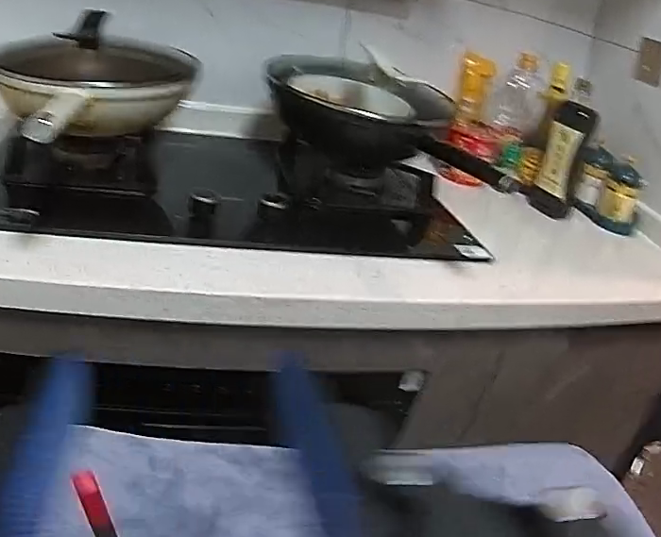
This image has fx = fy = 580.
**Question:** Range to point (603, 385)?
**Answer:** 0.961 m

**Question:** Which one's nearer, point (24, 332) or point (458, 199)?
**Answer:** point (24, 332)

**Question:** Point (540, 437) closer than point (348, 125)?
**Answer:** no

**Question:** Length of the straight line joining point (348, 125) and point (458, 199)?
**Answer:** 0.338 m

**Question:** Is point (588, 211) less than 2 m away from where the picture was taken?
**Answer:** yes

